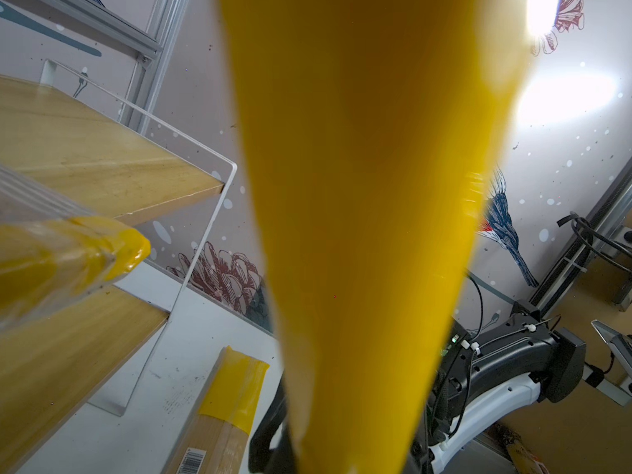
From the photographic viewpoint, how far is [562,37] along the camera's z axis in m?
0.502

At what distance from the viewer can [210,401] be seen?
18.07 inches

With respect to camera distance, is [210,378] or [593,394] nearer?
[210,378]

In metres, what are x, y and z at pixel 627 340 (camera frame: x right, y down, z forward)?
(0.557, 0.174, 0.464)

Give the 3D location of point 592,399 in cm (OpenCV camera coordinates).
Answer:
(71.5, 39.4, 68.1)

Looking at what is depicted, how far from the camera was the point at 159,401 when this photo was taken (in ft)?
1.471

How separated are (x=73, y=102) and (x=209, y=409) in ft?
1.331

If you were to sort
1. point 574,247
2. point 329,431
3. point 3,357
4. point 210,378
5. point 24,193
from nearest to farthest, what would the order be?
point 329,431
point 24,193
point 3,357
point 210,378
point 574,247

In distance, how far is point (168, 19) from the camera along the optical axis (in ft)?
2.036

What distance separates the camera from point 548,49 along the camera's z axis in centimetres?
51.0

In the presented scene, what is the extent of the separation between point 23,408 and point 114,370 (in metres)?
0.063

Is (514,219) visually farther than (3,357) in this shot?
Yes

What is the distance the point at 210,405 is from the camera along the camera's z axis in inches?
17.82

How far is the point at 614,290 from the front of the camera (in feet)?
1.958

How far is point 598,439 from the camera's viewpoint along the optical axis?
0.701m

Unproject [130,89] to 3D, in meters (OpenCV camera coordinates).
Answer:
(-0.411, -0.308, 0.658)

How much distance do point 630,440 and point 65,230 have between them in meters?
1.189

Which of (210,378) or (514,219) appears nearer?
(210,378)

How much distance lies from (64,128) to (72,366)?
19.1 centimetres

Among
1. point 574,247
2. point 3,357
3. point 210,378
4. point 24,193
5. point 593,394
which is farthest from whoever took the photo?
point 593,394

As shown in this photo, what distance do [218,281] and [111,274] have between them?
674mm

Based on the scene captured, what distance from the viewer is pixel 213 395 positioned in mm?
471

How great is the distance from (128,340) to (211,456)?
195 mm
